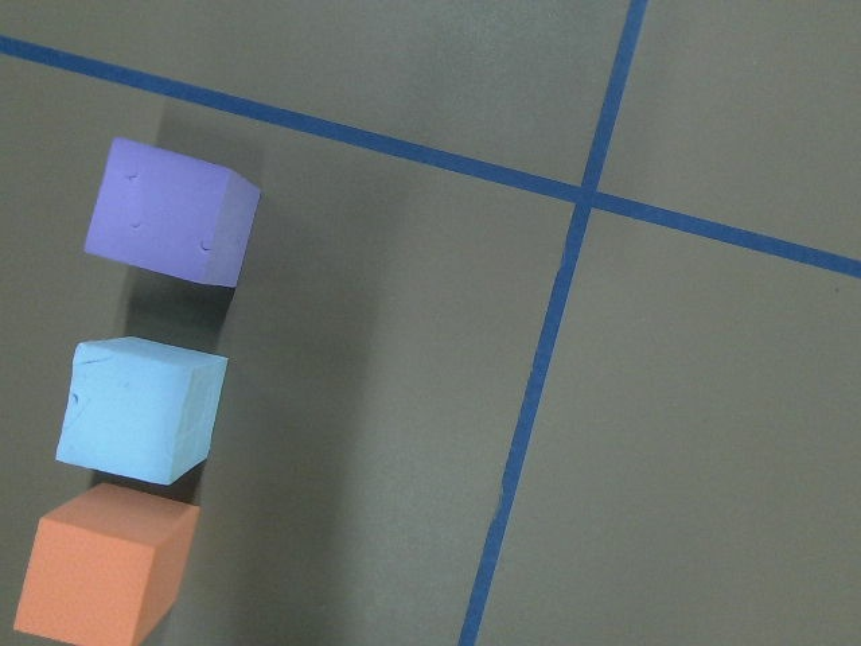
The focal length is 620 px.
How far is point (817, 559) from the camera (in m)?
0.386
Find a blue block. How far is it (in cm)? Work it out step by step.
Location: (141, 407)
Edges: (68, 394), (213, 424)
Apparent span = √((213 − 68)² + (424 − 394)²) = 148 px
True span ≈ 7.9 cm
Depth = focal length × true span / apparent span = 620 × 7.9 / 148 = 33.1 cm
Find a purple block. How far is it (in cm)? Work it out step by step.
Location: (175, 214)
Edges: (98, 193), (248, 234)
Apparent span = √((248 − 98)² + (234 − 193)²) = 156 px
True span ≈ 8.0 cm
Depth = focal length × true span / apparent span = 620 × 8.0 / 156 = 31.8 cm
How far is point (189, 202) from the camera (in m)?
0.310
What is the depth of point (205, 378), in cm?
34.1
